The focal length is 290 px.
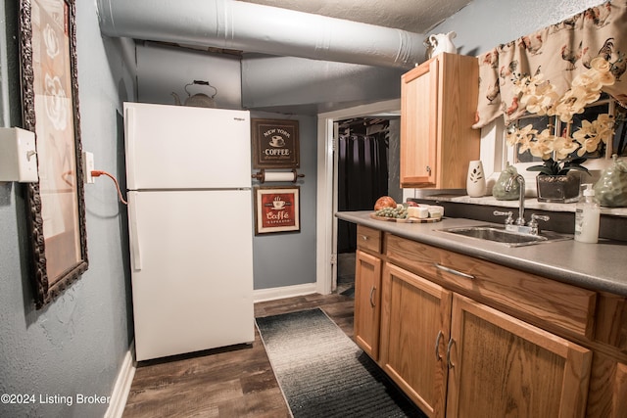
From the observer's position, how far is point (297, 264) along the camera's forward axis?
10.2 ft

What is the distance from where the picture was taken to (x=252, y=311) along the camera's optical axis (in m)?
2.13

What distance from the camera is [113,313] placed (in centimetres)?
157

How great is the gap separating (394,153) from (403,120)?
2.56 meters

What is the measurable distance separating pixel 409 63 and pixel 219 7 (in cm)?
129

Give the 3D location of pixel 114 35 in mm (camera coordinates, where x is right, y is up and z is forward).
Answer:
(-1073, 934, 1579)

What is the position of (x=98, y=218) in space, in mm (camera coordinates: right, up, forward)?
(-1035, -47, 1412)

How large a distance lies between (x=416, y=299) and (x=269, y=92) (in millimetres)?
2144

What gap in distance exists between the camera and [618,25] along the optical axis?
46.6 inches

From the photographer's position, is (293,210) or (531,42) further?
(293,210)

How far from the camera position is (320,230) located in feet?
10.2

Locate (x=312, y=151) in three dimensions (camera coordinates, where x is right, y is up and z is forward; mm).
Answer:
(-15, 602, 3057)

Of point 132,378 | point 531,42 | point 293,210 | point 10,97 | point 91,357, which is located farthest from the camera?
point 293,210

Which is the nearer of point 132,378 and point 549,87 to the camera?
point 549,87

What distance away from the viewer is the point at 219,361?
1989 mm

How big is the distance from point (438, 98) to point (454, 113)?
0.44 ft

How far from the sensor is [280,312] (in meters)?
2.72

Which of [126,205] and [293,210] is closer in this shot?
[126,205]

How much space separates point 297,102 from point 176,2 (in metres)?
1.23

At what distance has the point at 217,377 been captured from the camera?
183 cm

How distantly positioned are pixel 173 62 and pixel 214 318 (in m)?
2.13

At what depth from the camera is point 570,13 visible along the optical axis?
1.42 m

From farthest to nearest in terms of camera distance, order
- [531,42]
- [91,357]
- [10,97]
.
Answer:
[531,42] → [91,357] → [10,97]
